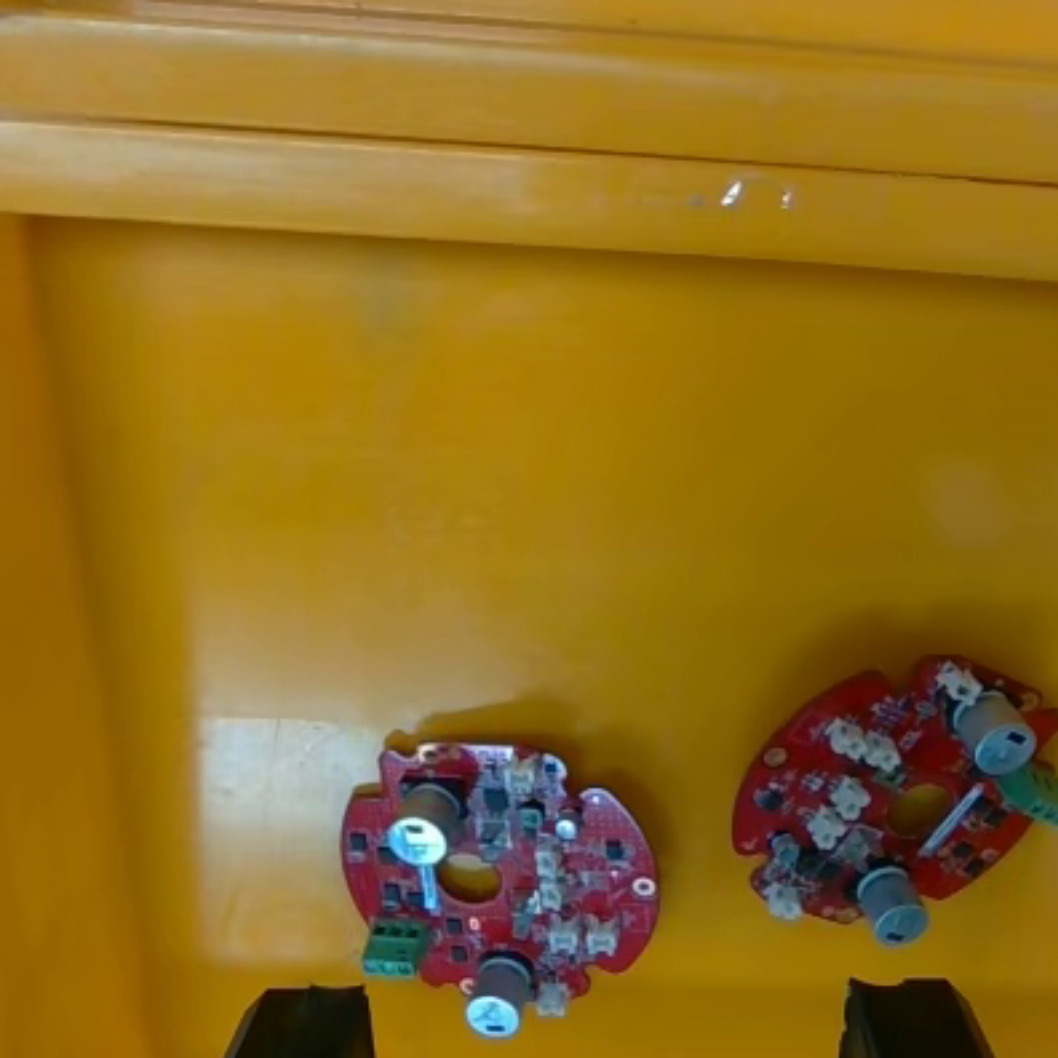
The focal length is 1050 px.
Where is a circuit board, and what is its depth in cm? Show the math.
Pixel: (535, 872)
Opposite edges: (343, 833), (656, 911)
Size in the image = √((656 − 343)² + (911 − 833)²) = 323 px
Real size ≈ 9.0 cm
Distance = focal length × real size ÷ size in the image = 1050 × 9.0 ÷ 323 = 29.3 cm
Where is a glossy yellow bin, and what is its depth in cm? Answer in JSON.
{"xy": [629, 241], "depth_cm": 17.3}
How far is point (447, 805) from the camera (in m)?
0.278
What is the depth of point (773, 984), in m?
0.323
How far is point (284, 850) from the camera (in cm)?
30.1
